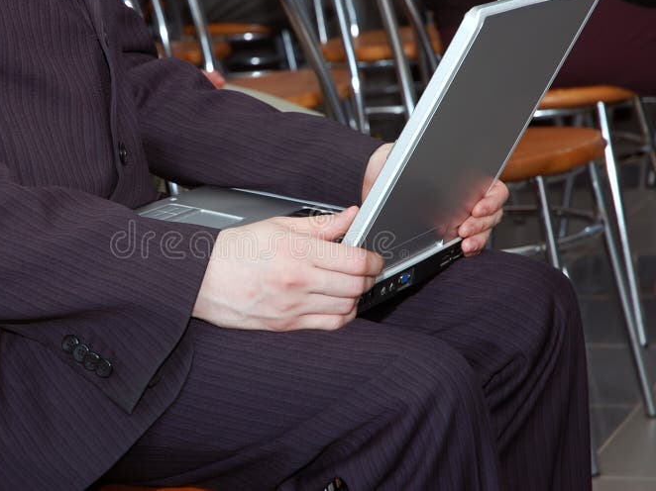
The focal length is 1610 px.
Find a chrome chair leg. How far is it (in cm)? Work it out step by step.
Position in the image: (621, 225)
Opposite edges: (600, 102), (643, 345)
Apparent span = sqrt((643 - 600)**2 + (345 - 102)**2) = 247 px
Real span ~ 37.9 cm
Depth = focal length * real span / apparent span = 1610 * 37.9 / 247 = 247.0 cm
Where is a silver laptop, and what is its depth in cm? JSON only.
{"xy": [436, 142], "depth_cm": 133.6}
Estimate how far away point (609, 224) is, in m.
2.48
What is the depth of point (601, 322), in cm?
274.9
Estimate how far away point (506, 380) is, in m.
1.50
